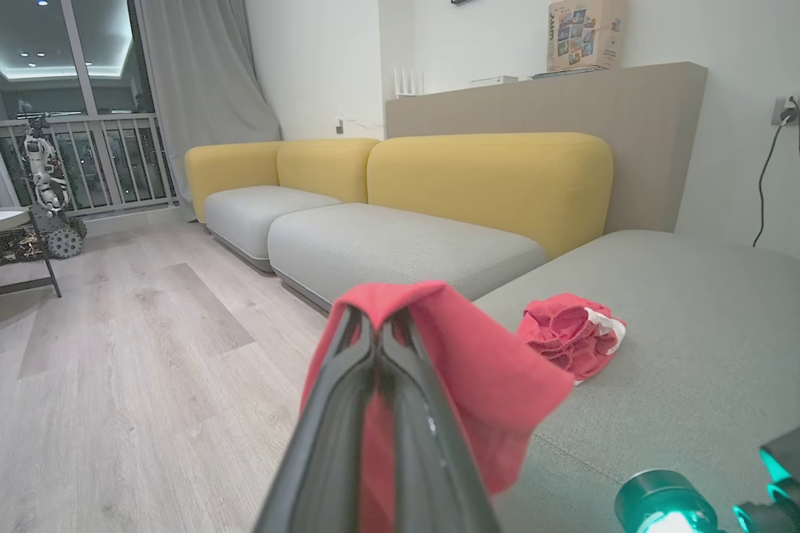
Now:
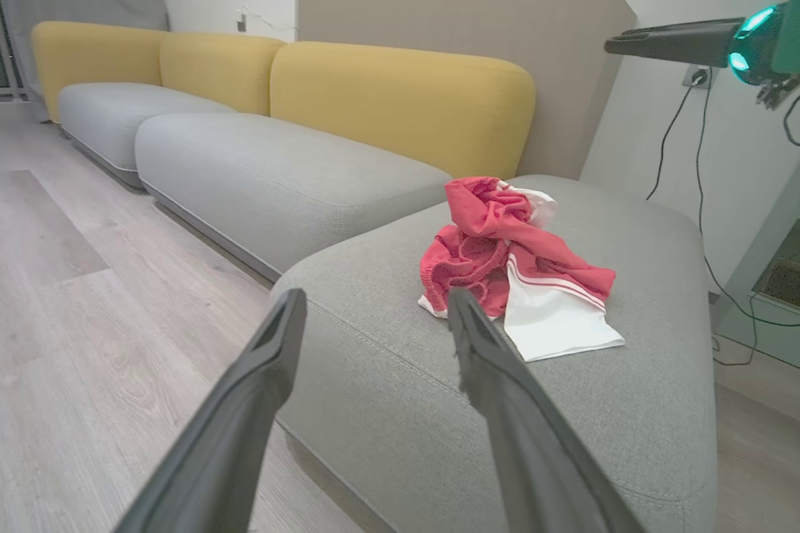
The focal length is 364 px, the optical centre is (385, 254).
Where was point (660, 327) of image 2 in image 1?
[745, 383]
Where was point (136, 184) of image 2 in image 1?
[266, 269]
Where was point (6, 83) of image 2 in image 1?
[163, 193]
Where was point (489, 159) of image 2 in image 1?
[573, 222]
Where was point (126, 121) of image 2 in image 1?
[260, 221]
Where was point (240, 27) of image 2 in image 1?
[338, 130]
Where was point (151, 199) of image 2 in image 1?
[278, 280]
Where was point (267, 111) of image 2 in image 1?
[365, 199]
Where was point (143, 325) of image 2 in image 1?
[285, 389]
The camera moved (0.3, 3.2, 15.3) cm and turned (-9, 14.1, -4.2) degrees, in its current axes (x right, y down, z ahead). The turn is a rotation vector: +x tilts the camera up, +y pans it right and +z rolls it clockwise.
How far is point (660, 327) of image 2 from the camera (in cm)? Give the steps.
Match in image 1: (745, 383)
Lens distortion: too large to triangulate
Depth ≈ 45.6 cm
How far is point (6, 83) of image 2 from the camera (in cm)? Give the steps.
Match in image 1: (163, 193)
Lens distortion: too large to triangulate
Depth ≈ 241.1 cm
